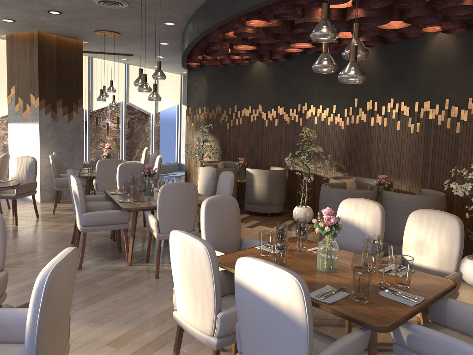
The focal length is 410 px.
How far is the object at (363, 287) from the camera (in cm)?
220.4
